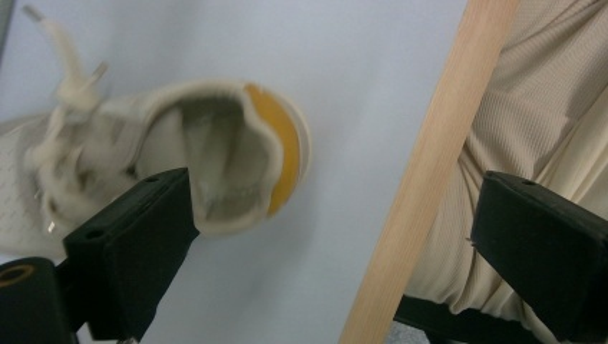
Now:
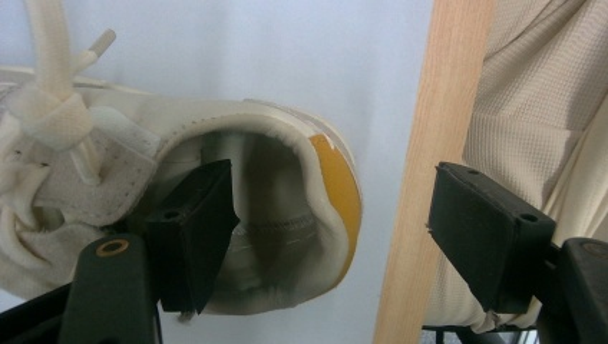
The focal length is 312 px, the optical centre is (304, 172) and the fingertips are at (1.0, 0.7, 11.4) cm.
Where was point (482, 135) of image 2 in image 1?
[492, 109]
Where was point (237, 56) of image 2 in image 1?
out of view
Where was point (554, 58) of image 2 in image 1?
[562, 57]
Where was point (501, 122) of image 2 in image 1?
[510, 100]
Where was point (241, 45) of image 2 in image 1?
out of view
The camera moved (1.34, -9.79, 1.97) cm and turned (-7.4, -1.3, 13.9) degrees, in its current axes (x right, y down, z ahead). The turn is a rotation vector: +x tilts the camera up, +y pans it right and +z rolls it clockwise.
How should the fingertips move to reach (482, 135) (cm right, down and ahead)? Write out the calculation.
Same point in image 1: (492, 109)
Lens distortion: small
Without the rotation = (492, 109) rotated by (7.4, 1.3, -13.9) degrees = (484, 17)
Disparity in y = 17 - 135 = -118 px
Pixels from centre = 17 - 172 = -155 px
Depth = (focal length * move down - pixels from centre * move ahead) / disparity = (312 * (-9.79) - (-155) * 1.97) / (-118) = (-3054.48 - (-305.35)) / (-118) = -2749.13 / (-118) = 23.3 cm
Right of the camera ≈ 13.5 cm
Down from the camera ≈ -2.8 cm
Offset = (right, down, depth) - fingertips = (13.5, -2.8, 23.3) - (1.0, 0.7, 11.4) = (12.5, -3.5, 11.9) cm
Between the fingers? no
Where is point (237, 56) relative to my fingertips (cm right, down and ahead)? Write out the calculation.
Same point in image 1: out of view, so can't triangulate
Depth ≈ 12.8 cm
Right of the camera = (x - centre x) * depth / focal length = (237 - 304) * 12.8 / 312 = -2.7 cm
Down from the camera = (y - centre y) * depth / focal length = (56 - 172) * 12.8 / 312 = -4.8 cm
Offset = (right, down, depth) - fingertips = (-2.7, -4.8, 12.8) - (1.0, 0.7, 11.4) = (-3.7, -5.5, 1.4) cm
Between the fingers? no
